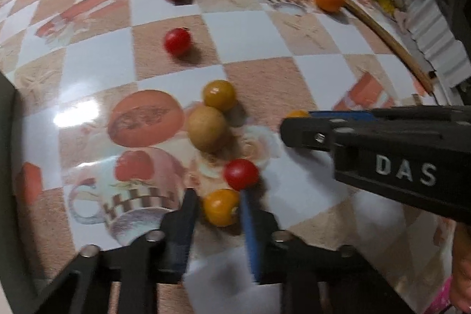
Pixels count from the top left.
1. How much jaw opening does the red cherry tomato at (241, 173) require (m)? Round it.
0.02 metres.
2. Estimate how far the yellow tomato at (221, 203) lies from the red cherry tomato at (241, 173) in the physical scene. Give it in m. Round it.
0.02 metres.
